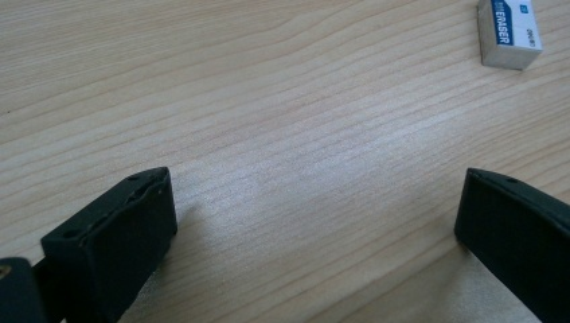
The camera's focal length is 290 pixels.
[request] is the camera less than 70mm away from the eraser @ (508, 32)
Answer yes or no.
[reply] No
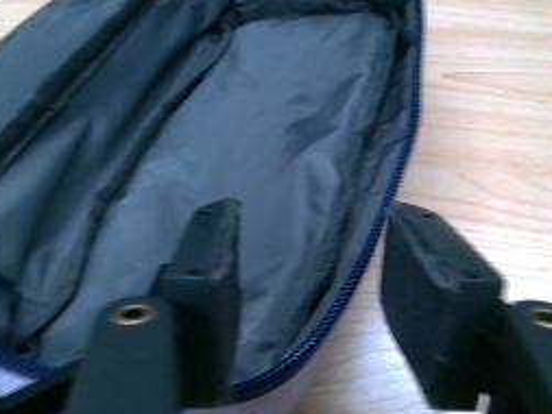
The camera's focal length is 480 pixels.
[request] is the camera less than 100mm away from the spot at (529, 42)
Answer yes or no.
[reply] No
